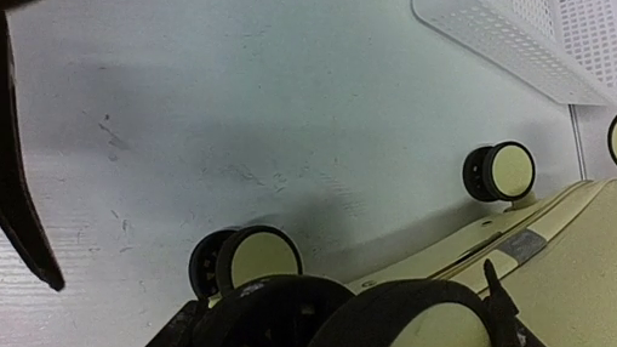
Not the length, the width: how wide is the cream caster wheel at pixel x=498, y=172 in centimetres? 5.0
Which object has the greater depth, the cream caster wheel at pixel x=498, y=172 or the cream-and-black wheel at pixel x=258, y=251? cream caster wheel
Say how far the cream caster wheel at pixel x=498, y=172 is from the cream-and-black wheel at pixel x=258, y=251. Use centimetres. 22.5
